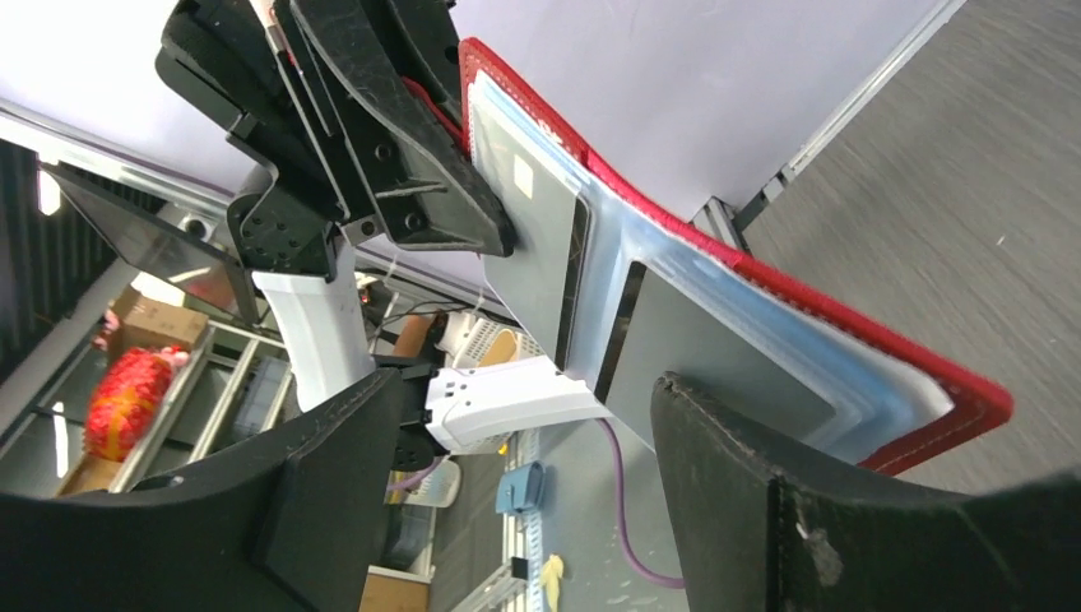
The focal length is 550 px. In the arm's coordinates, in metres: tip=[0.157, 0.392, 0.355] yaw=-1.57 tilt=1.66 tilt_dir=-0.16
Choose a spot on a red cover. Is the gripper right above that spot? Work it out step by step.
Red cover: pixel (980, 411)
Spot straight below the gripper: right of the picture
Gap right in the picture ≈ 0.072 m (measured parallel to the ground, though from here the point appears left of the landing spot)
Gap up in the picture ≈ -0.042 m
Picture right, in the arm's axes = (cos(yaw), sin(yaw)) = (cos(-1.57), sin(-1.57)) = (0.001, -1.000)
Picture up, in the arm's axes = (-sin(yaw), cos(yaw)) = (1.000, 0.001)
Move = gap right · picture right + gap up · picture up = 0.072 · (0.001, -1.000) + (-0.042) · (1.000, 0.001) = (-0.042, -0.072) m
Target = tip + move = (0.157, 0.392) + (-0.042, -0.072) = (0.115, 0.320) m
Length of the move = √((-0.042)² + (-0.072)²) = 0.083 m
Lined up (within 0.02 m)? 0.083 ≥ 0.02, so no
